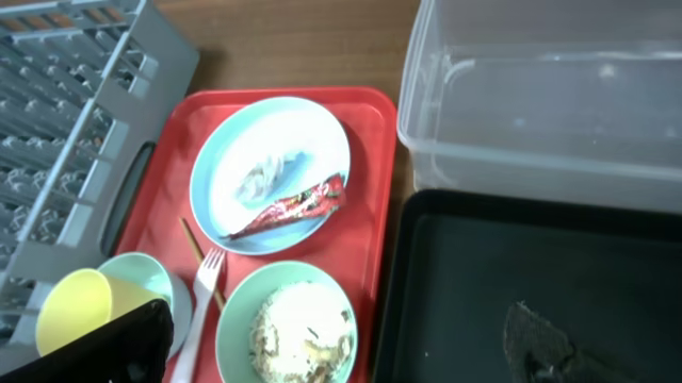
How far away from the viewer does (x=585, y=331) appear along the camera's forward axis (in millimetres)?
262

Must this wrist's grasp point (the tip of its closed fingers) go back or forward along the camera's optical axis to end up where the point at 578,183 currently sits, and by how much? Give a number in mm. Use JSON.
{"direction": "forward", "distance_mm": 145}

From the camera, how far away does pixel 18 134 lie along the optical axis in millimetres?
504

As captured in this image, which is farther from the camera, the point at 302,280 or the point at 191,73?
the point at 191,73

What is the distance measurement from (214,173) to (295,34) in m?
0.222

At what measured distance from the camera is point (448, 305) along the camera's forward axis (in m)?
0.294

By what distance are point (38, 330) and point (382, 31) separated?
46.4 centimetres

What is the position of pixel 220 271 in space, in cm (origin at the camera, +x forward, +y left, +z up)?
(35.5, 12.1, -8.4)

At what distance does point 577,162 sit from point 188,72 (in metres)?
0.469

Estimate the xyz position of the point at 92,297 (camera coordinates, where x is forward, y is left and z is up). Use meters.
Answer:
(0.306, 0.219, -0.095)

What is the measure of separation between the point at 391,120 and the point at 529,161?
0.166m

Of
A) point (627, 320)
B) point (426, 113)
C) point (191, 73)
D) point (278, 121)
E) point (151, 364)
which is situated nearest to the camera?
point (151, 364)

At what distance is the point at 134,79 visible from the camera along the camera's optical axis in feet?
1.340

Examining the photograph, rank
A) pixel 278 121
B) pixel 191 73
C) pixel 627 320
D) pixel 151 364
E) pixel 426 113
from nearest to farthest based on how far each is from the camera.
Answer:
1. pixel 151 364
2. pixel 627 320
3. pixel 426 113
4. pixel 278 121
5. pixel 191 73

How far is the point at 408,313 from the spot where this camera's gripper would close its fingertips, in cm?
22.6

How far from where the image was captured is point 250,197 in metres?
0.372

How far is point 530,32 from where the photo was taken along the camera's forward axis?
336mm

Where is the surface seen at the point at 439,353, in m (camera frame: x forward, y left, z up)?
(0.282, -0.084, -0.134)

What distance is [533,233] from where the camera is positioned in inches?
11.75

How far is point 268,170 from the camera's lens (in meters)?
0.368

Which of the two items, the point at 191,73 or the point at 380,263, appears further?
the point at 191,73

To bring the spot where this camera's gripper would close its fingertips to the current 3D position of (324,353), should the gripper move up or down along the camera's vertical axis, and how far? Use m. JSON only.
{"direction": "down", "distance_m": 0.105}

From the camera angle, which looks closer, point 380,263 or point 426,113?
point 380,263

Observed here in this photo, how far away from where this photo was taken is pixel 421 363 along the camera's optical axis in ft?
0.929

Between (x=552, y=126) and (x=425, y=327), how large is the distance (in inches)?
8.85

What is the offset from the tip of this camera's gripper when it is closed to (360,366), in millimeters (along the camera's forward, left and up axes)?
(194, -20, -113)

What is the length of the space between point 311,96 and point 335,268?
203 millimetres
